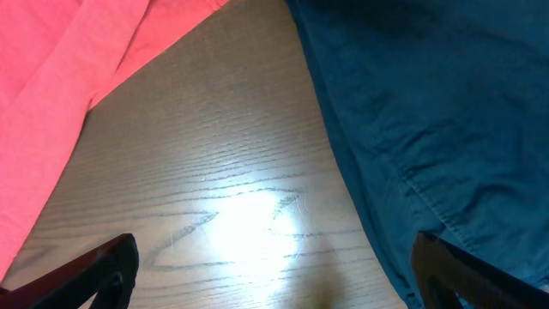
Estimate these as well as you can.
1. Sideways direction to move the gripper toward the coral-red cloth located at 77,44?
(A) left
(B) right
(A) left
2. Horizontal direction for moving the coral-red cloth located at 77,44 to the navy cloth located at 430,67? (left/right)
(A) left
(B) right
(B) right
